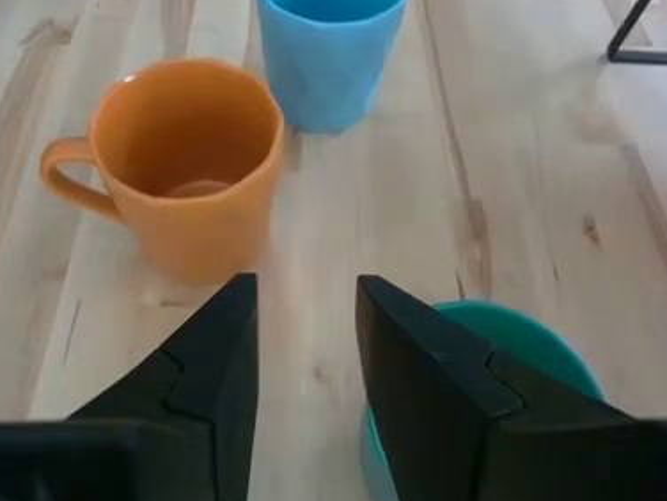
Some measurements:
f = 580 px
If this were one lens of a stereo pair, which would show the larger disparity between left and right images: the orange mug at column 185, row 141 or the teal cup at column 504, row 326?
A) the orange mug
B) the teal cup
B
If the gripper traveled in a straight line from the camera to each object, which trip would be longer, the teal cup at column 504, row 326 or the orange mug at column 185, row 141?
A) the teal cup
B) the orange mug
B
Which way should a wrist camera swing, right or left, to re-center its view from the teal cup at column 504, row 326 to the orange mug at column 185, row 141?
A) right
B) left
B
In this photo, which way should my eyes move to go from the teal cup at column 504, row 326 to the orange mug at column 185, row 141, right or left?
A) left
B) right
A
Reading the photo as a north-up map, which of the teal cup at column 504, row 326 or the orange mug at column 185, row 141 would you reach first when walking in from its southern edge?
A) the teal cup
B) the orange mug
A
